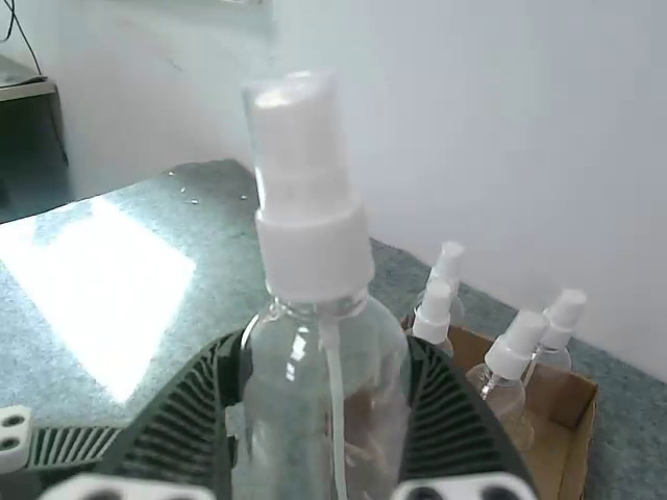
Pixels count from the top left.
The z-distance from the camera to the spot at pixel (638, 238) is 41.8 centimetres.
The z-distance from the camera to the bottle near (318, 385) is 11.0 centimetres.
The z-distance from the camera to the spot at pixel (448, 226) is 54.0 centimetres.
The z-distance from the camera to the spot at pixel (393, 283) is 53.8 centimetres.
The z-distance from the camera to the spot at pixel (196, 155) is 82.1 centimetres.
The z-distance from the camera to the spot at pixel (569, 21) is 38.7 centimetres.
